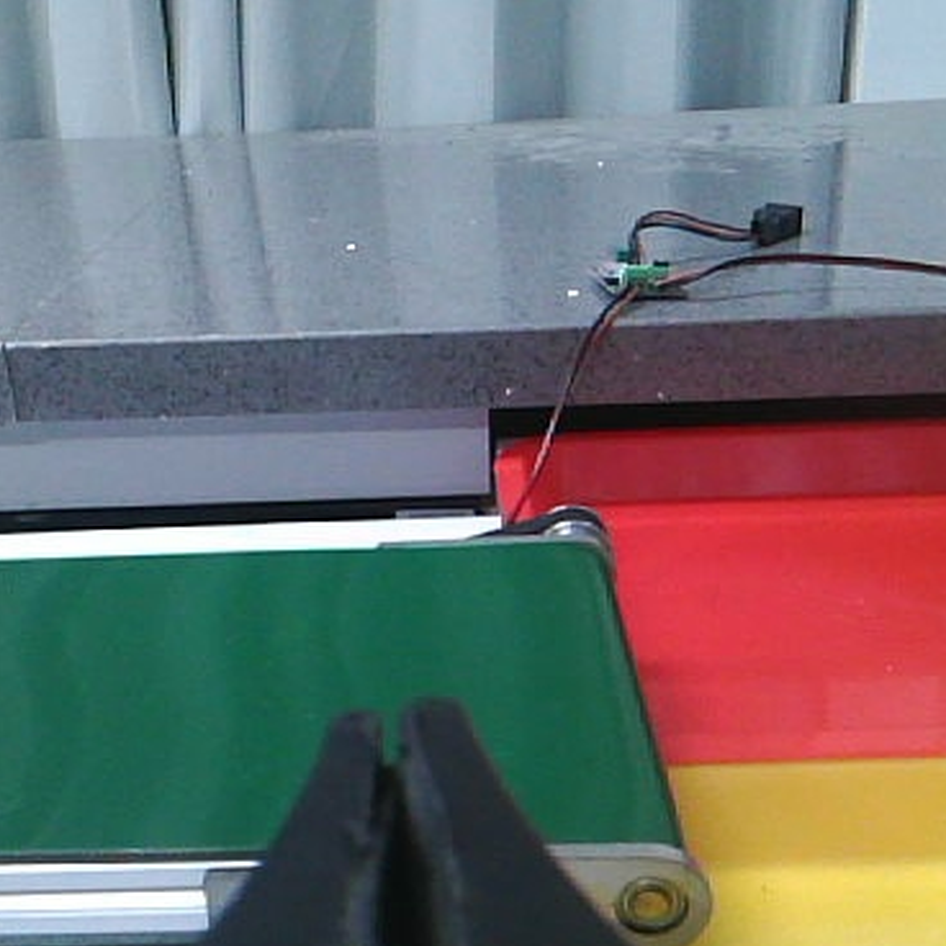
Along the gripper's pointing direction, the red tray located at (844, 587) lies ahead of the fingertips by 0.37 metres.
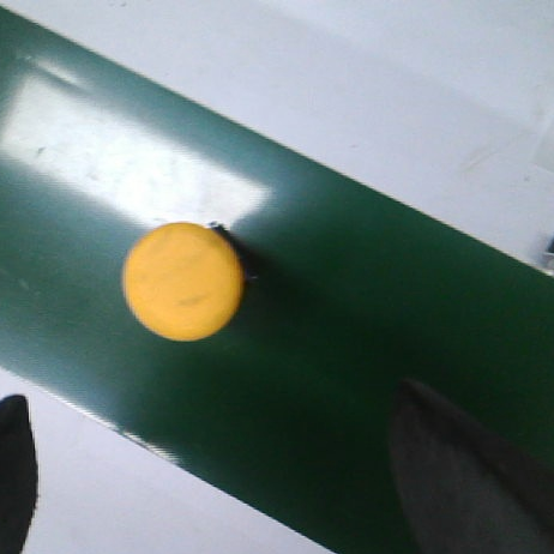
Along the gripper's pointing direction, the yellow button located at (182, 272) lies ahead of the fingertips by 0.04 metres.
